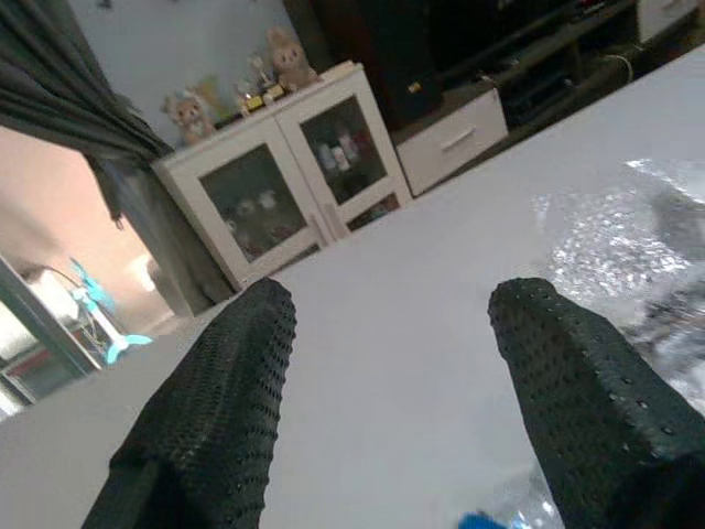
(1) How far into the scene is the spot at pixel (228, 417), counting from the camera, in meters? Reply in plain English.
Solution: The spot at pixel (228, 417) appears at a camera distance of 0.063 m.
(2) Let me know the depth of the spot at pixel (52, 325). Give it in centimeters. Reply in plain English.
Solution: Measured from the camera, the spot at pixel (52, 325) is 132.6 cm away.
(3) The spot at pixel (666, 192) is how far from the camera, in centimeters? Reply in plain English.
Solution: The spot at pixel (666, 192) appears at a camera distance of 33.3 cm.
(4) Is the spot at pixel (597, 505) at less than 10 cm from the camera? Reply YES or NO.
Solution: YES
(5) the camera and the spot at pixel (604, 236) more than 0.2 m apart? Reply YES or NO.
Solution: YES
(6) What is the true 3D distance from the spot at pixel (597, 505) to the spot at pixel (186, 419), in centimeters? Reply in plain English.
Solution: The 3D distance between the spot at pixel (597, 505) and the spot at pixel (186, 419) comes to 6.0 cm.
